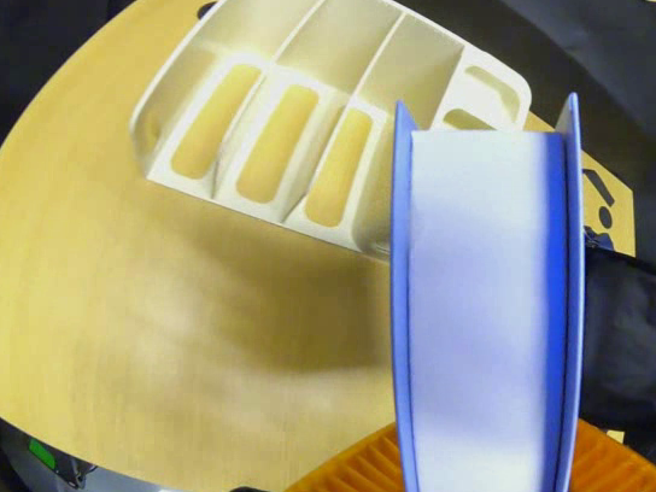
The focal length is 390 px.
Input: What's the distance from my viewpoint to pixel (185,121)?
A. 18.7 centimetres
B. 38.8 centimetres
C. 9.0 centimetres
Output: B. 38.8 centimetres
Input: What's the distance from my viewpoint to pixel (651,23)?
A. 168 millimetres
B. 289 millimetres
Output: B. 289 millimetres
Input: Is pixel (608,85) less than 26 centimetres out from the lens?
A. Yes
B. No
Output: B. No
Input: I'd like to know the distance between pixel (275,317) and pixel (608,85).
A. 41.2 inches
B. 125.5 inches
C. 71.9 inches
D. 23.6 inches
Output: D. 23.6 inches
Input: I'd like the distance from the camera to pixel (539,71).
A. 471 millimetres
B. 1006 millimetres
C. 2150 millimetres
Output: A. 471 millimetres
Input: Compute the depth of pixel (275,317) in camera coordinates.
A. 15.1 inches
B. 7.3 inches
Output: A. 15.1 inches
